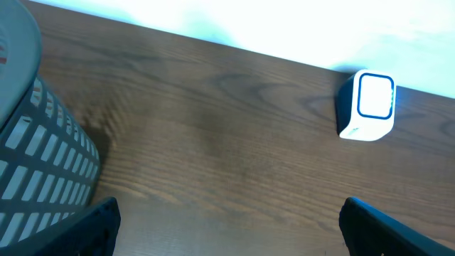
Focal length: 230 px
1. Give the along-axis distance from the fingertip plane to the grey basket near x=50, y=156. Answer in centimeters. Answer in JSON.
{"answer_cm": 11.9}
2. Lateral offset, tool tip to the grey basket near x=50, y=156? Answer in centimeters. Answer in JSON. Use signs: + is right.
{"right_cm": -17.6}
